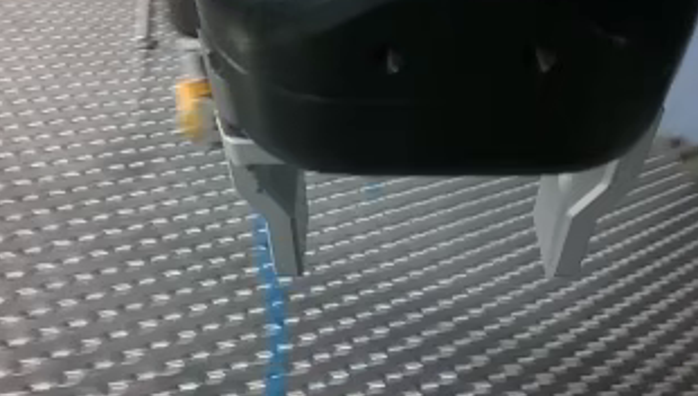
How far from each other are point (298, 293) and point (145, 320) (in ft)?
0.286

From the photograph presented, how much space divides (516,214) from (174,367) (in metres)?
0.297

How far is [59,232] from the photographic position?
385 mm

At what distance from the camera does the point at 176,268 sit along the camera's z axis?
1.264 ft

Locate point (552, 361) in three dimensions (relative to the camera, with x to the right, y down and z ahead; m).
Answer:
(0.123, 0.098, 0.406)

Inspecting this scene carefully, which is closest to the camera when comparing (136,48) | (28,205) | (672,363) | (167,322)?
(167,322)

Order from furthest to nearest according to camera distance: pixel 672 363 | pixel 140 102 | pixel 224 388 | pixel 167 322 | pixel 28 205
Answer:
pixel 140 102, pixel 672 363, pixel 28 205, pixel 167 322, pixel 224 388

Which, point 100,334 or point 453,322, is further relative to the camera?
point 453,322

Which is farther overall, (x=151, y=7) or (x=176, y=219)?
(x=151, y=7)

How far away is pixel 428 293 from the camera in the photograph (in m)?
0.426

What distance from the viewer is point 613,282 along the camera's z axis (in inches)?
19.23

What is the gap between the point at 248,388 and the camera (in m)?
0.334

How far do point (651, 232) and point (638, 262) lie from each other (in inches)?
2.15

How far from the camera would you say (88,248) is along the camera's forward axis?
1.249ft

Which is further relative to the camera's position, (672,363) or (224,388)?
(672,363)

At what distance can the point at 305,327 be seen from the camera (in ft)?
1.228

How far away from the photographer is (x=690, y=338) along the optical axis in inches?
18.04

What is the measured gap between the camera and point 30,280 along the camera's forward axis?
35.3cm

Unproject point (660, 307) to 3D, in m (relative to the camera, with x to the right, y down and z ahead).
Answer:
(0.222, 0.078, 0.479)

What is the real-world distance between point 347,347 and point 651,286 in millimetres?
258

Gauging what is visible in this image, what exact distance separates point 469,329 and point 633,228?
22.9cm

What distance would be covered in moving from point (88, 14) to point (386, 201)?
1.022 feet

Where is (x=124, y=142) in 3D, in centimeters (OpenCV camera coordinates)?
(-15.0, -3.7, 46.7)
